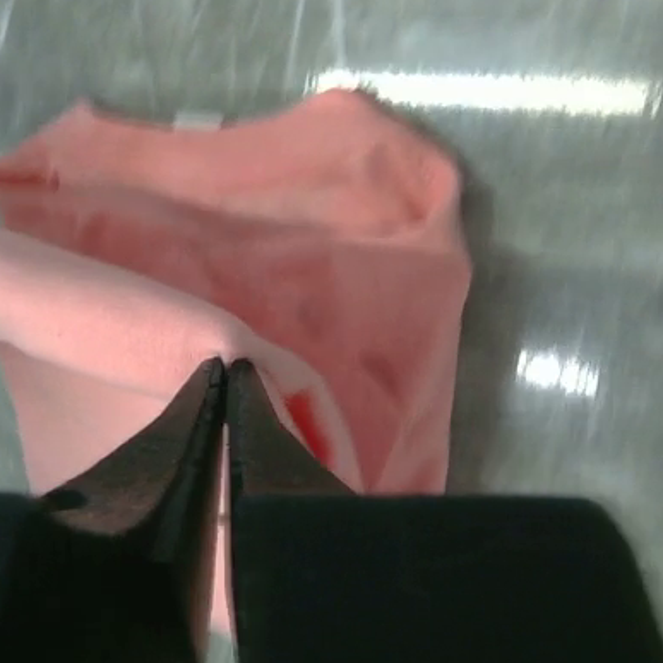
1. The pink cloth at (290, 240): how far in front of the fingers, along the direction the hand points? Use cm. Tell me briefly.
About 8.4 centimeters along the axis.
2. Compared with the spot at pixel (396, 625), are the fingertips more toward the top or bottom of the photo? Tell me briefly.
The fingertips are closer to the top edge than the spot at pixel (396, 625).
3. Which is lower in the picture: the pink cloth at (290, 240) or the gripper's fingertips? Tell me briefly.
In the picture, the gripper's fingertips appear lower than the pink cloth at (290, 240).
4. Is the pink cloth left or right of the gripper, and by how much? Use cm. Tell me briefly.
About 1.8 centimeters to the right.
